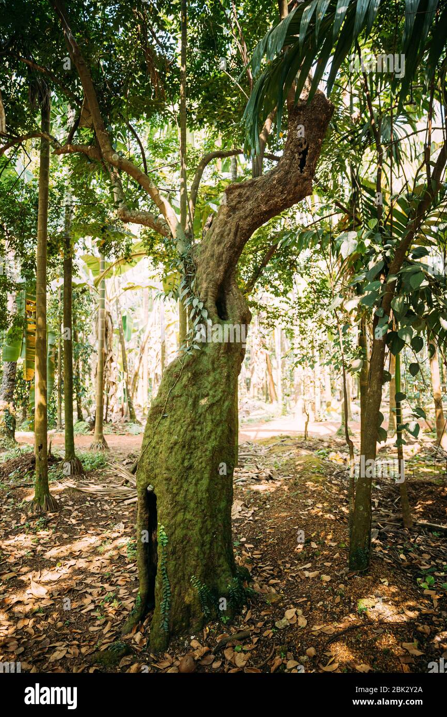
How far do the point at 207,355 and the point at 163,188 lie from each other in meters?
4.67

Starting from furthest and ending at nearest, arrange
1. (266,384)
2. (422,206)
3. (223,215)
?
(266,384) > (223,215) > (422,206)

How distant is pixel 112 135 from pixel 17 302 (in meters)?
4.46

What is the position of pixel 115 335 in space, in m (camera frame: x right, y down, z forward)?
(-5.96, -1.24, 22.45)

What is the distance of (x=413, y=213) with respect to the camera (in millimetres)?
3365

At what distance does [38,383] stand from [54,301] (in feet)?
26.6

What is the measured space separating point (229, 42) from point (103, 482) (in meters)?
7.18

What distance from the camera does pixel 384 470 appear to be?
7.25 metres

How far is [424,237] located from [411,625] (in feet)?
9.88

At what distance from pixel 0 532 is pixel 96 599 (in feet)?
7.29

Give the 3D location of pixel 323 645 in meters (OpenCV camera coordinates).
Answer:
(0.72, 2.09, 2.97)

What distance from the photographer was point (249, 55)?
542 cm

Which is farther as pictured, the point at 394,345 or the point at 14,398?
the point at 14,398

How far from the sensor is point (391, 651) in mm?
2797

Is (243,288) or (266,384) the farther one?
(266,384)

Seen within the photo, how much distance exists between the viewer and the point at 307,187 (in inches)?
137

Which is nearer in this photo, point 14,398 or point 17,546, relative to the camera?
point 17,546

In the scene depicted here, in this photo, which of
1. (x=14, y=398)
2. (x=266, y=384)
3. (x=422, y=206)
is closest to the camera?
(x=422, y=206)

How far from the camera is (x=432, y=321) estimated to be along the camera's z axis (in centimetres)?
292

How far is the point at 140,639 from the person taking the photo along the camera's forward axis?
10.7 ft

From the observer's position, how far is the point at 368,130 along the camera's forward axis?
4023 millimetres

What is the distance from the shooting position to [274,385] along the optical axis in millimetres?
23297

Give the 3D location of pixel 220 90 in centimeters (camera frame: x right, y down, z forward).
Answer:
(-4, -380, 578)
